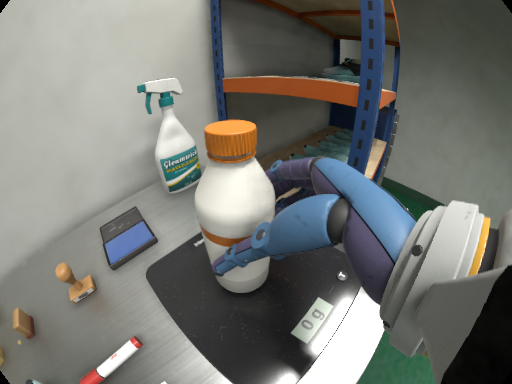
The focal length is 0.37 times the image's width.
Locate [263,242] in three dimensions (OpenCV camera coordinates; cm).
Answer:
(0.5, 3.2, 11.5)

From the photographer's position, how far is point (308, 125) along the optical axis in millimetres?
1054

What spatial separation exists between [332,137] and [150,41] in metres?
0.982

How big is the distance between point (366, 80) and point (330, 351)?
1.329ft

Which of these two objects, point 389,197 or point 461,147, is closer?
point 389,197

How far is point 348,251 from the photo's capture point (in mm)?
71

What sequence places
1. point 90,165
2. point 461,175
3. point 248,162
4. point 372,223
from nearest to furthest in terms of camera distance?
point 372,223 → point 248,162 → point 90,165 → point 461,175

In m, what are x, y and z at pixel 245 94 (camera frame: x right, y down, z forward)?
(-0.038, -0.353, 0.618)

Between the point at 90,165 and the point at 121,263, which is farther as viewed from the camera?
the point at 90,165

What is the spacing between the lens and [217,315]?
0.631ft

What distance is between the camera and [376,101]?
0.250 meters

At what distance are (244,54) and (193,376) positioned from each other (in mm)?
800

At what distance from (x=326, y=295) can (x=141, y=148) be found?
51.6 centimetres

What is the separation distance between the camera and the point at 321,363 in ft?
0.479

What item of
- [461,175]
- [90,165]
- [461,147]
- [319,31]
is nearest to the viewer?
[90,165]

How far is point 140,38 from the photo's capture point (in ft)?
0.937

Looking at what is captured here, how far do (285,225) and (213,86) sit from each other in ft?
1.831

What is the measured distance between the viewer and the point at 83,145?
299 millimetres

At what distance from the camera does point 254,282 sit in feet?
0.657

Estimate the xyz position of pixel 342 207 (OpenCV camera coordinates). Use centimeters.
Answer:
(4.0, 0.7, 8.1)

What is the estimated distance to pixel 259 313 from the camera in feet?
0.640

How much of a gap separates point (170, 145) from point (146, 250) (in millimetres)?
223

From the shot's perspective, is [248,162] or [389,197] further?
[248,162]
